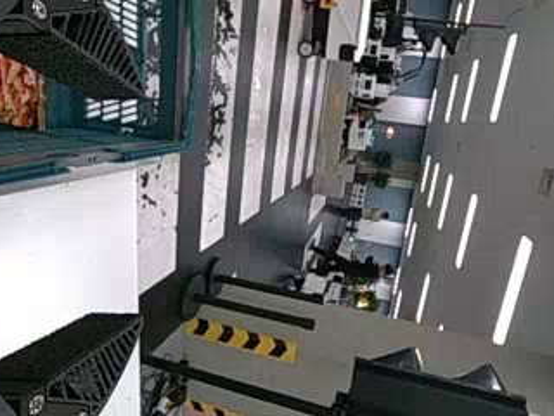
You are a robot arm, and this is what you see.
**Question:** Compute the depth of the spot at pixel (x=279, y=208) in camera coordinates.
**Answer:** 4.70 metres

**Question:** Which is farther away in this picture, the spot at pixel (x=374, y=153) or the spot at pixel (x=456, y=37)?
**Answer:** The spot at pixel (x=374, y=153)

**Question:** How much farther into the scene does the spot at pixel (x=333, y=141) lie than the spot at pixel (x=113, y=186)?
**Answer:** 6.97 metres

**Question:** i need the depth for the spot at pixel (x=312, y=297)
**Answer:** 2.85 metres

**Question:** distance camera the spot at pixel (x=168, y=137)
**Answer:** 0.44 metres

